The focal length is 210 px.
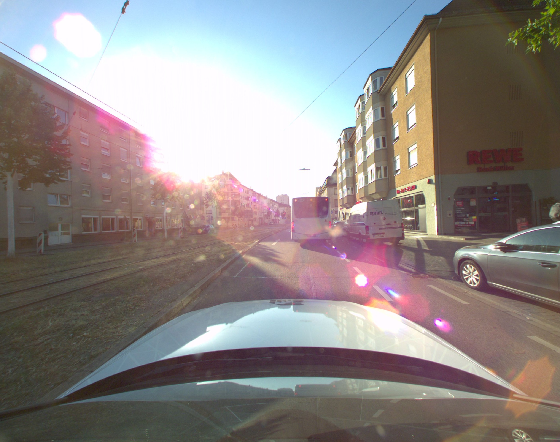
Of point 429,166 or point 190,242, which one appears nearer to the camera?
point 429,166

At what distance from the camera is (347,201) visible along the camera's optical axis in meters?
32.2

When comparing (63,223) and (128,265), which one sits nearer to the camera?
(128,265)

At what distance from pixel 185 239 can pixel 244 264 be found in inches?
598

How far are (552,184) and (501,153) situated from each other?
11.0ft

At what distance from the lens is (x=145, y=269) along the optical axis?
280 inches

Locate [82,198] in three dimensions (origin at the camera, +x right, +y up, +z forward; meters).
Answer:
(-20.87, 2.22, 21.73)

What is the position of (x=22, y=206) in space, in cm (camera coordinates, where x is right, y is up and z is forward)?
(-2127, 104, 1706)

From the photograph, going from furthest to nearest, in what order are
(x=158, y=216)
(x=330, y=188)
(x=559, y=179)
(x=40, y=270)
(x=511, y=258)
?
(x=330, y=188) → (x=158, y=216) → (x=559, y=179) → (x=40, y=270) → (x=511, y=258)

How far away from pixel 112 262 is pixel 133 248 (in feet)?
19.5

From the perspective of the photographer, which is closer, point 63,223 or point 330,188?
point 63,223

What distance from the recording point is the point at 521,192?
12633 millimetres

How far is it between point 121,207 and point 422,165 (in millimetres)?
32257

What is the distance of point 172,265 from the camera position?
24.2 ft

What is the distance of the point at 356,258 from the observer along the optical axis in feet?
27.4

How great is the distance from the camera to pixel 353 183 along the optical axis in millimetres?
31544

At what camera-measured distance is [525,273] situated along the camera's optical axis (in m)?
3.33

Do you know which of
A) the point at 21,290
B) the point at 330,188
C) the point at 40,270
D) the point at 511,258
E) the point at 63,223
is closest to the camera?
the point at 511,258

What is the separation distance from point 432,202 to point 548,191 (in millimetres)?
6379

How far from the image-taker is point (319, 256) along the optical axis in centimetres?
895

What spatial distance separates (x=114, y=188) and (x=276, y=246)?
24.3 m

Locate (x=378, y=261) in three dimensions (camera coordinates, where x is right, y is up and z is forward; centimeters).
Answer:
(356, -153, 787)

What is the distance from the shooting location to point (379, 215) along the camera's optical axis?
1094cm
